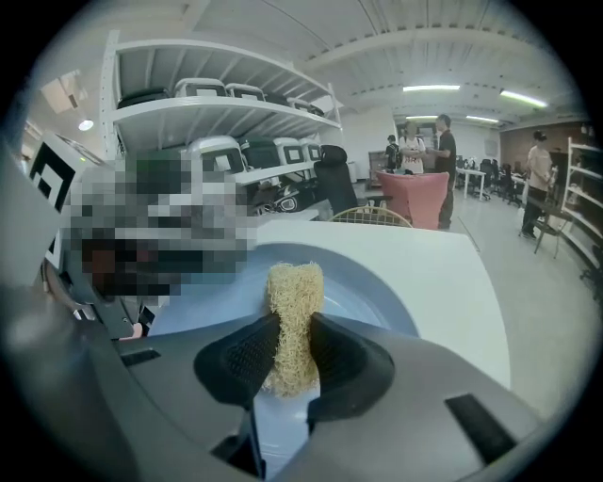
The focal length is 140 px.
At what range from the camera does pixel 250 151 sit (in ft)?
2.46

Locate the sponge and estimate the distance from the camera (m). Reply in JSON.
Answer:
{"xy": [292, 315], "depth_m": 0.100}

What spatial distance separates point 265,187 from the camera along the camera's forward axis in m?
1.61

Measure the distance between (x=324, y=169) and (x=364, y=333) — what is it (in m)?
1.17

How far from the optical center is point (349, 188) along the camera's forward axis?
4.034 ft

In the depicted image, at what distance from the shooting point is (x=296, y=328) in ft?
0.32

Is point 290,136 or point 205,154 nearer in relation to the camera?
point 205,154

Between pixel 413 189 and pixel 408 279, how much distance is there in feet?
3.81

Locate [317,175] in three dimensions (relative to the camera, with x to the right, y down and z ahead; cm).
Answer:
(14.1, -51.1, 100.3)

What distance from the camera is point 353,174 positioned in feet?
15.19

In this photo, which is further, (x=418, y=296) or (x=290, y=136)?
(x=290, y=136)

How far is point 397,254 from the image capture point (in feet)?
0.96

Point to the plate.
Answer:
[367, 297]

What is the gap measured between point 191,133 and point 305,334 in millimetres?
1212

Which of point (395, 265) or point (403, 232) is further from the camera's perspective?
point (403, 232)

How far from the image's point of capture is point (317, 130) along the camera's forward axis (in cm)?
138.5

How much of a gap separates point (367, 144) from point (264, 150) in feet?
15.70

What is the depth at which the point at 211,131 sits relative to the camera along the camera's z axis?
762 millimetres

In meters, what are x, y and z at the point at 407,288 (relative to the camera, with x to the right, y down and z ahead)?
(0.194, 0.081, 0.212)
